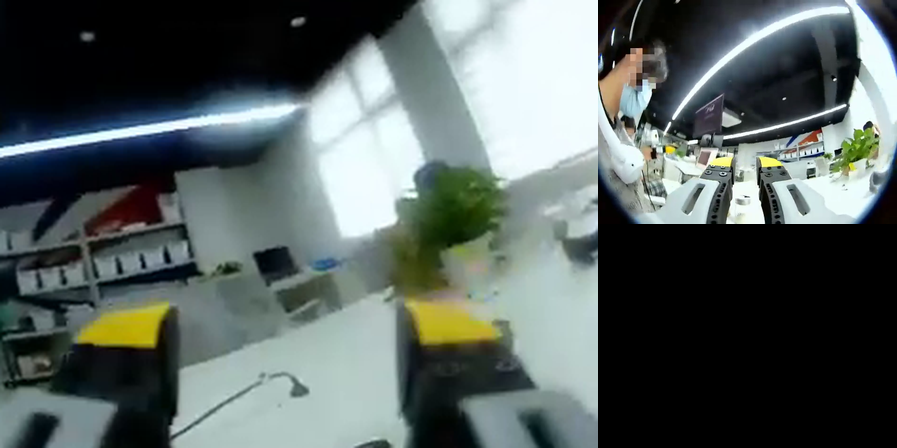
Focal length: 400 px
sensor-to-long white table near (564, 329) distance (cm):
53
3D dist the green leafy plant near (446, 215) to the long white table near (564, 329) (cm):
62
the green leafy plant near (446, 215) observed depth (cm):
112
the spot at (471, 50) depth estimate (cm):
255
3D dist the spot at (261, 174) to the spot at (113, 250) (cm):
253
depth at the spot at (113, 250) (cm):
493
